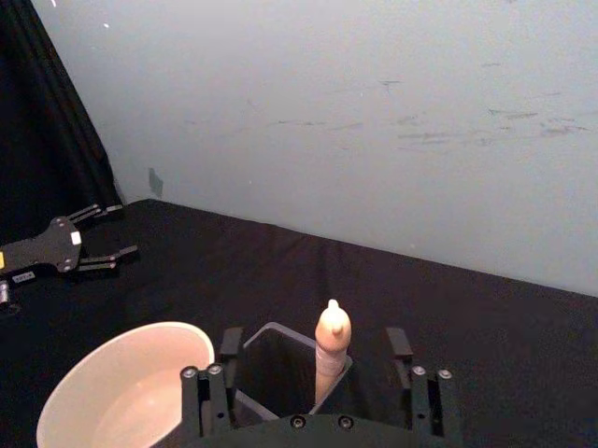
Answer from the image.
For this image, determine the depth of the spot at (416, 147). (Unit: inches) 16.3 inches
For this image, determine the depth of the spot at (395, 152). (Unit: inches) 17.0 inches
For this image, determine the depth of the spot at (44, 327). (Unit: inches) 19.2 inches
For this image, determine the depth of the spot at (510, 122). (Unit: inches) 13.5 inches
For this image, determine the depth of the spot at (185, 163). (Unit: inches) 28.7 inches
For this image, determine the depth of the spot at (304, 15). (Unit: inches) 16.7 inches
